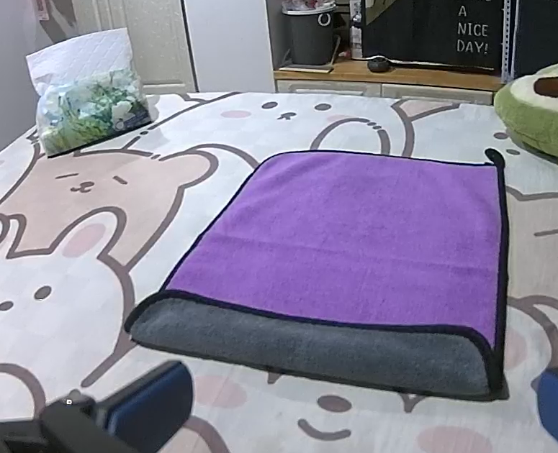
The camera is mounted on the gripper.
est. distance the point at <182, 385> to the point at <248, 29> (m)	2.405
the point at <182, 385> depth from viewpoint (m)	0.125
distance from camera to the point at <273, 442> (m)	0.340
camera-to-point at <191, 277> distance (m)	0.484
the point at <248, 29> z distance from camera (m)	2.336
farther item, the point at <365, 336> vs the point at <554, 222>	point at <554, 222>
